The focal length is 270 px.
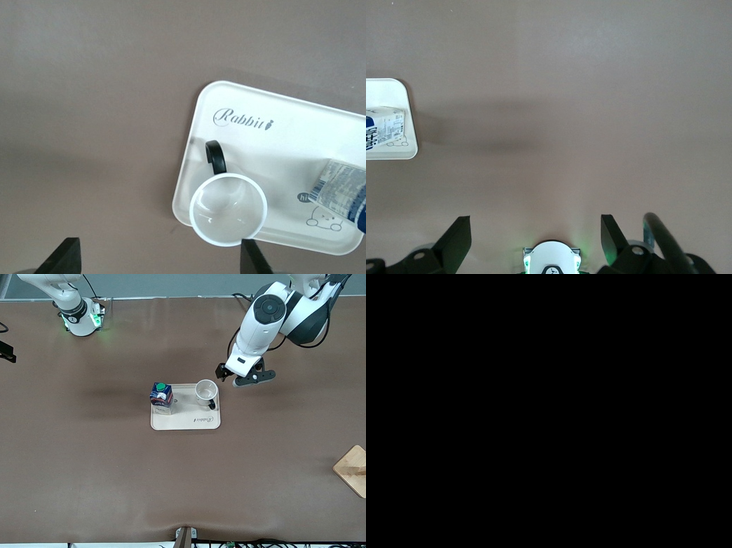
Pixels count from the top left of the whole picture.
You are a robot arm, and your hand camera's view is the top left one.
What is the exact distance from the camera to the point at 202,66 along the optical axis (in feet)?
1.258

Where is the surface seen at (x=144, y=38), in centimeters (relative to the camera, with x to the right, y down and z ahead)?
(-5.2, -13.4, 37.4)

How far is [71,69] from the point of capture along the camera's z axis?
376mm

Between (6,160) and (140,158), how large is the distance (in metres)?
0.197

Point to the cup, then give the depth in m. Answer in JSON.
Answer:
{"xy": [228, 210], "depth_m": 0.413}

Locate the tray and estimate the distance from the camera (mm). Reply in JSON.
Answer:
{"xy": [281, 148], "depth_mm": 405}

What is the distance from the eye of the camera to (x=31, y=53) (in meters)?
0.370

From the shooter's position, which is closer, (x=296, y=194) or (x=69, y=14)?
(x=69, y=14)

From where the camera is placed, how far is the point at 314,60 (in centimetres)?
38.9

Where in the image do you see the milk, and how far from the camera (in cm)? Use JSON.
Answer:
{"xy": [365, 204], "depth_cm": 29.8}

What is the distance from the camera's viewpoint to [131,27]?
1.219 feet

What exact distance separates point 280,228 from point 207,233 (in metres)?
0.148

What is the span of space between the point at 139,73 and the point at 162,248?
27.1 centimetres

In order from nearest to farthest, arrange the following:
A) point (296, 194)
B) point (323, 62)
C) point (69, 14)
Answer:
1. point (69, 14)
2. point (323, 62)
3. point (296, 194)

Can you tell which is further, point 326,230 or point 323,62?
point 326,230

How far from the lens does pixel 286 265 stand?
1.440 ft

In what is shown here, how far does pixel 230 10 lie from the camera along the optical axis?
374 mm

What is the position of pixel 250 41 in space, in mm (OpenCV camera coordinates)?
(93, -131, 381)

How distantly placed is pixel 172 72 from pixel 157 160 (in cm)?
12.7

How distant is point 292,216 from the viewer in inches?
16.66
